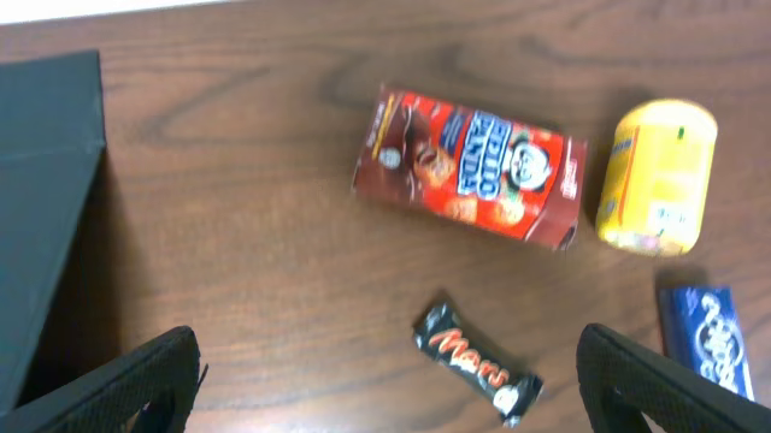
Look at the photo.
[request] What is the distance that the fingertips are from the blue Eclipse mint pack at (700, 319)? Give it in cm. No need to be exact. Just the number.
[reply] 26
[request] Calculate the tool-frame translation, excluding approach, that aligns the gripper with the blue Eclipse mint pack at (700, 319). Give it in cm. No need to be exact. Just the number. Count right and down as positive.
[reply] [21, 10]
